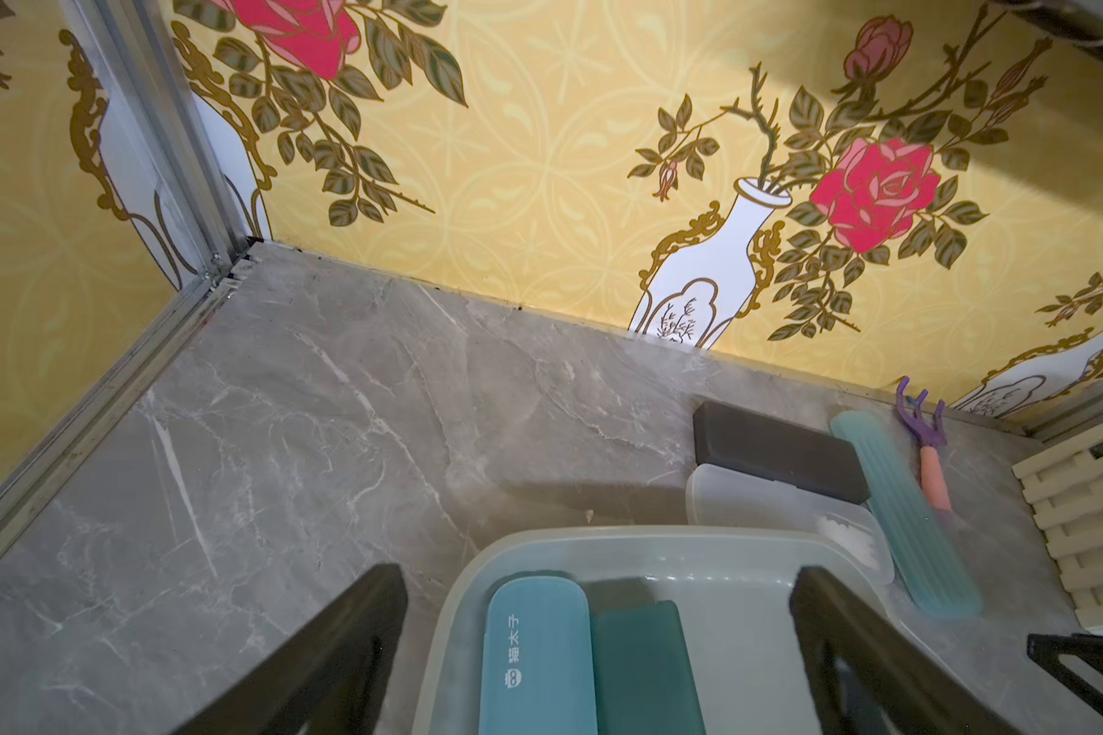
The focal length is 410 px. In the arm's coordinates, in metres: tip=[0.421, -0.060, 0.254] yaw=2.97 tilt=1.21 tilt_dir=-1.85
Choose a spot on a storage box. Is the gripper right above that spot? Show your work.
Storage box: pixel (636, 546)
Spot straight below the gripper: (488, 685)
Offset right in the picture ≈ 0.097 m
Offset up in the picture ≈ 0.081 m
Picture right, in the arm's axes = (cos(yaw), sin(yaw)) = (cos(2.97), sin(2.97)) = (-0.985, 0.171)
Picture up, in the arm's axes = (-sin(yaw), cos(yaw)) = (-0.171, -0.985)
Move = offset right · picture right + offset up · picture up = 0.097 · (-0.985, 0.171) + 0.081 · (-0.171, -0.985) = (-0.109, -0.063) m
New position = tip + move = (0.421, -0.060) + (-0.109, -0.063) = (0.312, -0.123) m
Distance to move = √((-0.109)² + (-0.063)²) = 0.126 m
Lined up (within 0.02 m)? 0.126 ≥ 0.02, so no
